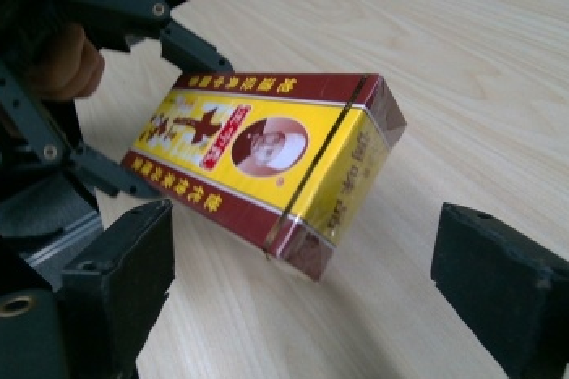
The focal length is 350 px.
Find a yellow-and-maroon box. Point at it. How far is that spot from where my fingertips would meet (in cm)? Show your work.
Where the fingertips would meet: at (296, 214), depth ≈ 11.2 cm
Yellow-and-maroon box: at (263, 146), depth ≈ 11.3 cm
Forward = object depth − fingertip depth = 11.3 − 11.2 = 0.1 cm
Right of the fingertips ≈ -1.0 cm
Down from the fingertips ≈ -2.2 cm
Total distance = √(forward² + right² + down²) = √(0.1² + (-1.0)² + (-2.2)²) = 2.4 cm
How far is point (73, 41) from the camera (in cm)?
18.4
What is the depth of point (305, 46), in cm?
28.7
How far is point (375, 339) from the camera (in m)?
0.15
